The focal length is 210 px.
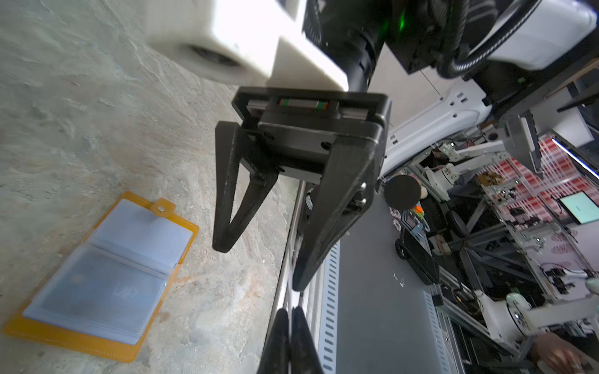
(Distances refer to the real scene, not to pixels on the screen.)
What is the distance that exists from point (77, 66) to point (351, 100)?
17.64 inches

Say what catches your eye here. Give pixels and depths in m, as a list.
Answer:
- open card holder (81,343): 0.197 m

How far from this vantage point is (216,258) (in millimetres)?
314

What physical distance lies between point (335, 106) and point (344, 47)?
5.1cm

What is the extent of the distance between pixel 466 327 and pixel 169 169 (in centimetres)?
95.4

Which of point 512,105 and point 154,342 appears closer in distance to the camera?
point 154,342

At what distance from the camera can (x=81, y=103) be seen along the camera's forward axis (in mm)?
305

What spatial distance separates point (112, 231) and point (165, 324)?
0.399 feet

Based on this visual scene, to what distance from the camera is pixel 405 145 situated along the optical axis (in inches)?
13.79

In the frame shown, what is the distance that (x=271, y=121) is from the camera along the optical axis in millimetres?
122

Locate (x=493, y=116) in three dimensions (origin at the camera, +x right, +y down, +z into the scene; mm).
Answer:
(293, -110, 299)

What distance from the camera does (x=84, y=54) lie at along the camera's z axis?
13.55 inches

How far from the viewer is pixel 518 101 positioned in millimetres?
275

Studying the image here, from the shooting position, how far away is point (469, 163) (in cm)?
114.8

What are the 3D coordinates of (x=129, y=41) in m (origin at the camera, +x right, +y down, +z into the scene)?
(-0.314, -0.290, 0.412)

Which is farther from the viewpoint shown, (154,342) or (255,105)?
(154,342)

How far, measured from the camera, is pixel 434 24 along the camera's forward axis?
137 millimetres

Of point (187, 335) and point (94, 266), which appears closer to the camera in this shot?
point (94, 266)
